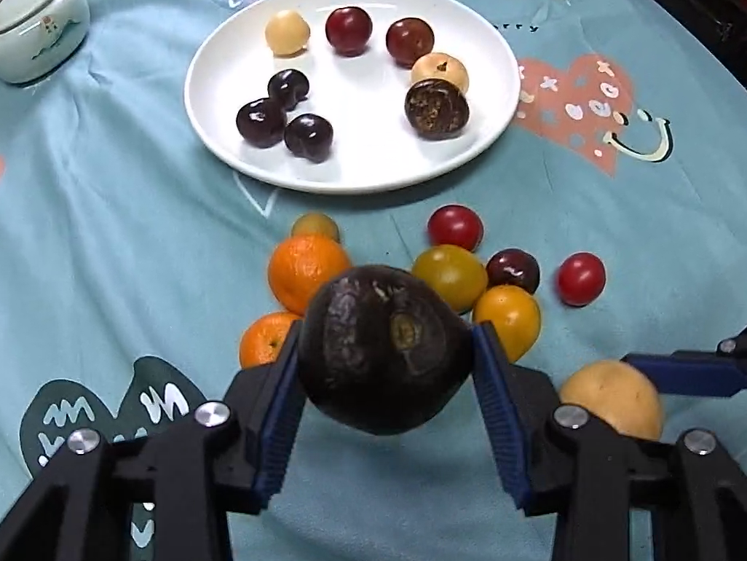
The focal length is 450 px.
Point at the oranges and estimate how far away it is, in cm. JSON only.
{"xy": [307, 272], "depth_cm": 22.1}
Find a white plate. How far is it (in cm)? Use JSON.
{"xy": [493, 119], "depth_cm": 30.5}
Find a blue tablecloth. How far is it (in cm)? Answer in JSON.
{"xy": [99, 206], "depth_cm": 27.5}
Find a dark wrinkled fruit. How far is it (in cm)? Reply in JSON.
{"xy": [384, 348], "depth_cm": 10.0}
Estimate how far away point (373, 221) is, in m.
0.28
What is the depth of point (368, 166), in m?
0.30
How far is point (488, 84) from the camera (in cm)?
33.4
